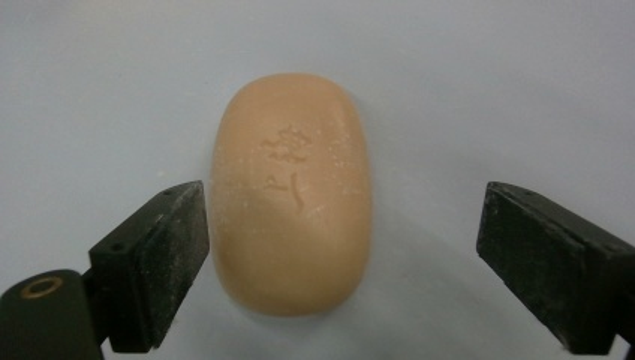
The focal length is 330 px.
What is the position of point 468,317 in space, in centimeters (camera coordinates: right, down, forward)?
(5.3, 4.9, 11.5)

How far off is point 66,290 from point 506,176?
142mm

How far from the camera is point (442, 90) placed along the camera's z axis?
0.471 ft

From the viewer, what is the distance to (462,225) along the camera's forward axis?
0.12 m

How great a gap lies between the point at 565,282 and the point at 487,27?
5.21 inches

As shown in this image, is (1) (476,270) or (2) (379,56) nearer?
(1) (476,270)

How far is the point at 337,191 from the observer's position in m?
0.10

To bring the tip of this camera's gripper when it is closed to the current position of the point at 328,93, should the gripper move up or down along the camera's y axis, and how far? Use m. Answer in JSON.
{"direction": "up", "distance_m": 0.038}

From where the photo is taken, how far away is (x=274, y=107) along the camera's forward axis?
11.4cm

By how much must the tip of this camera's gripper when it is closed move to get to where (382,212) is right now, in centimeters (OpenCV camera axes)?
(1.7, 0.6, 1.5)

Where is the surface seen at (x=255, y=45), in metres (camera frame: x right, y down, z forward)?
(-0.030, -0.064, 0.157)

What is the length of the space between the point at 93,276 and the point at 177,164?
8.3 cm

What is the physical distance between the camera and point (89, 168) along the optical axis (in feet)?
0.46

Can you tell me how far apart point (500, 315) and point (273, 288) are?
0.266ft

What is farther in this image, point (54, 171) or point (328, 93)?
point (54, 171)

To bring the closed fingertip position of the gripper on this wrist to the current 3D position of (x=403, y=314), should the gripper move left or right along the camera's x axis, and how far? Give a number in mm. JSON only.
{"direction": "right", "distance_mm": 22}

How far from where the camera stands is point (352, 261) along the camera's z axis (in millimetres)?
104

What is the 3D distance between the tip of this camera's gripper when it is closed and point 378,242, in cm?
2.5

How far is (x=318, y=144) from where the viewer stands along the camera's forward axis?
109 millimetres

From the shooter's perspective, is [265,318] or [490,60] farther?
[490,60]

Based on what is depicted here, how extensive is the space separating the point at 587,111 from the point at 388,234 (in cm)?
10.1

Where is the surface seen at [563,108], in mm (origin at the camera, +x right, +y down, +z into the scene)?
(105, -30, 138)

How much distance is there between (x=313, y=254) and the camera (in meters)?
0.10

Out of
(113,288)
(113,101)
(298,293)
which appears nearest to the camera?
(113,288)

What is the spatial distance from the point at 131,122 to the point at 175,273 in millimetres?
100

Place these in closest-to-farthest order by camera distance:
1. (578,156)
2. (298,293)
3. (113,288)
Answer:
(113,288), (298,293), (578,156)

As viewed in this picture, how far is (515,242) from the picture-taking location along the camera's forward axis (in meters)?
0.08
